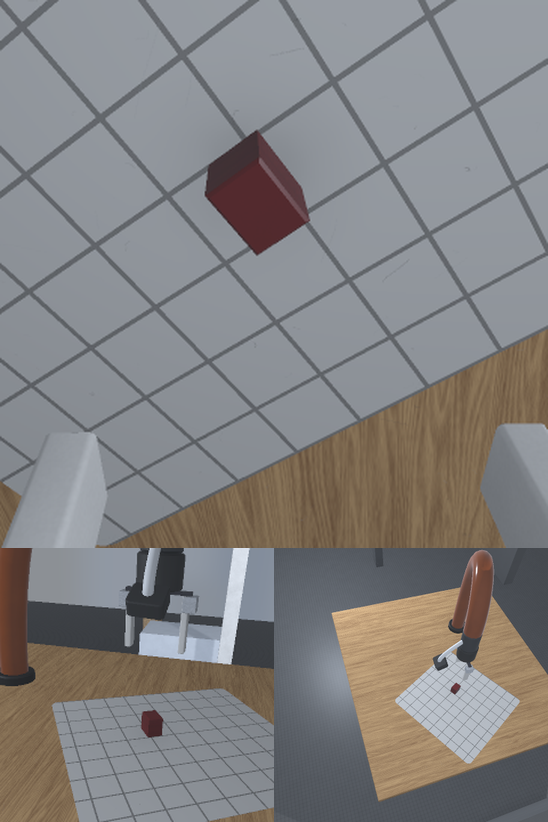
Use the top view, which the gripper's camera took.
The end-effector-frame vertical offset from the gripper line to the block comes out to 9 mm up.
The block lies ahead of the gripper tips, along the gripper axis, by 117 mm.
